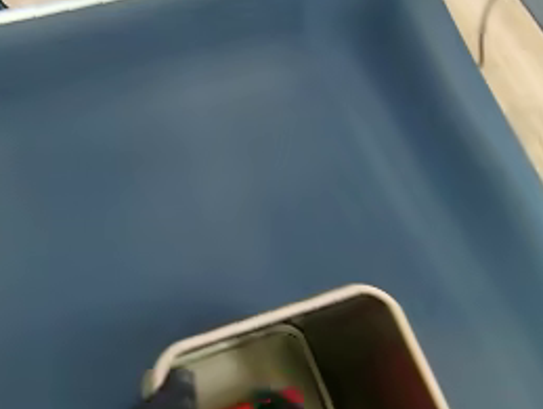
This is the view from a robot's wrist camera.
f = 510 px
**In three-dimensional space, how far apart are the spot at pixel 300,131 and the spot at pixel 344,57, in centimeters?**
About 5.7 cm.

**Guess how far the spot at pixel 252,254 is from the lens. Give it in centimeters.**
About 27.5 cm.

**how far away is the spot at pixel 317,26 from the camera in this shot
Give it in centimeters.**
About 32.5 cm.

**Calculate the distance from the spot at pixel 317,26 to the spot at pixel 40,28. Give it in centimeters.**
About 16.5 cm.

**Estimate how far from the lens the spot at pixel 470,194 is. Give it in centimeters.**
About 30.8 cm.

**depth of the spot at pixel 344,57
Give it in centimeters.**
About 32.4 cm.

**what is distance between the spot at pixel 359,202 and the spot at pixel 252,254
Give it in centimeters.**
About 6.7 cm.

